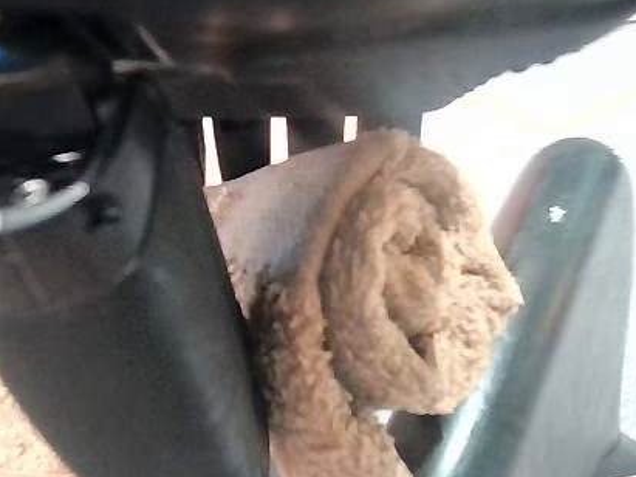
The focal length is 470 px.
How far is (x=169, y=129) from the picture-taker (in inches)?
2.54

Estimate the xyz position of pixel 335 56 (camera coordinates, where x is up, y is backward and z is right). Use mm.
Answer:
(22, -58, 2)

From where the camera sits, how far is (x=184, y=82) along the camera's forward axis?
0.064 m

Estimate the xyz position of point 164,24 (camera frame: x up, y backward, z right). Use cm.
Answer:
(2.5, -5.3, -1.8)

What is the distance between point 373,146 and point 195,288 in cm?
3.7

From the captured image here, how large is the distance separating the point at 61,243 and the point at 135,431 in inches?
1.35

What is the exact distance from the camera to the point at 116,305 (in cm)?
6.0

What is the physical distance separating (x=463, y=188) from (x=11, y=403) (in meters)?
0.127

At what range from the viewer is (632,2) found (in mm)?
58

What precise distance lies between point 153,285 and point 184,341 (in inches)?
0.46

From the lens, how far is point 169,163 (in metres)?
0.064

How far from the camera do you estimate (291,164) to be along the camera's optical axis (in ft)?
0.289

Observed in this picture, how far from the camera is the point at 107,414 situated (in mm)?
68

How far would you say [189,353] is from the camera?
6.9cm

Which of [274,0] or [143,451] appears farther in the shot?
[143,451]

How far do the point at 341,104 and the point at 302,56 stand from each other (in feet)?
0.042

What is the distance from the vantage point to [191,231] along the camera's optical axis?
0.224 feet

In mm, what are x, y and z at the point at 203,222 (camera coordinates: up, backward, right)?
(3, -72, -18)

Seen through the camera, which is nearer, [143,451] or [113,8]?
[113,8]
